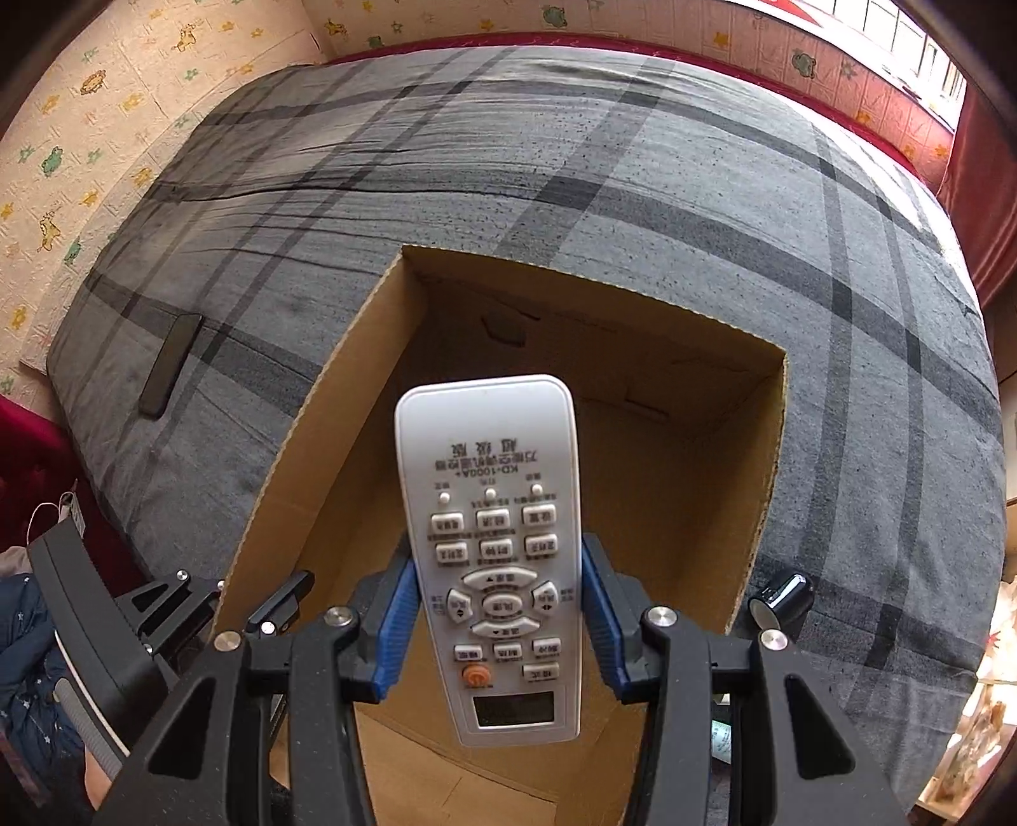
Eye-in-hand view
Which side edge of the frame is the cardboard box at (x=679, y=397) farthest from: right or left? Format: JSON
=> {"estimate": "left"}
Should a rope on the grey plaid bed cover at (x=683, y=185) be pulled leftwards to centre it in the frame? Format: JSON
=> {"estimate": "yes"}
